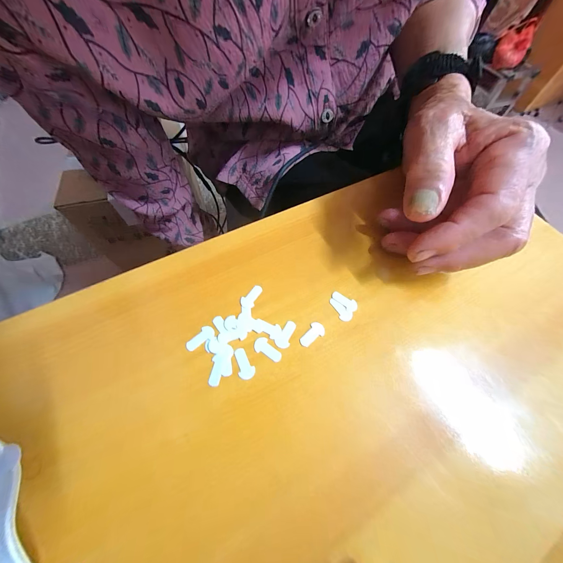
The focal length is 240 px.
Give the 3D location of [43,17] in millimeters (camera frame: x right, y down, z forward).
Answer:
(-121, -135, 122)

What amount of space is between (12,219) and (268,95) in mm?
1051

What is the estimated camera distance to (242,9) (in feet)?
0.498

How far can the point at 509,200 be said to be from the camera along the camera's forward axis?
12.0 centimetres

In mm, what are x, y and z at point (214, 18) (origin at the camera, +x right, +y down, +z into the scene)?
(-42, -164, 150)

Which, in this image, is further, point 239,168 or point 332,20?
point 239,168

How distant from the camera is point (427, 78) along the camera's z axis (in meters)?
0.200

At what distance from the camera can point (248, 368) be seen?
0.427 ft

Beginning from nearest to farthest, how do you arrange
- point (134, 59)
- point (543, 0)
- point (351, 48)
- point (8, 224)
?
point (134, 59), point (351, 48), point (8, 224), point (543, 0)

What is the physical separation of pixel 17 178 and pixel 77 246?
1.681 ft

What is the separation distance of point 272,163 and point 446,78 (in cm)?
17.3

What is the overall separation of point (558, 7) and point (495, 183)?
1.800 m

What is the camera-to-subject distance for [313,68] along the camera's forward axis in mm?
235

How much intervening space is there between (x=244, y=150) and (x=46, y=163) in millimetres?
1334

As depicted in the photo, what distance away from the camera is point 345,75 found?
9.46 inches

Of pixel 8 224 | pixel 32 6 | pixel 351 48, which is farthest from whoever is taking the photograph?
pixel 8 224

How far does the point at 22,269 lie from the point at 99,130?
25.28 inches

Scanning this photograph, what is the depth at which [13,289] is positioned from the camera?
576mm

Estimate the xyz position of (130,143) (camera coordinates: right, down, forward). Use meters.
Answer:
(-0.140, -0.128, 0.222)

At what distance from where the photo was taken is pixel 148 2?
5.42 inches

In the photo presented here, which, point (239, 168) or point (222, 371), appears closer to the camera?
point (222, 371)

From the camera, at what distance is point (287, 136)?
27.6 centimetres

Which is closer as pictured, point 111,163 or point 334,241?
point 334,241
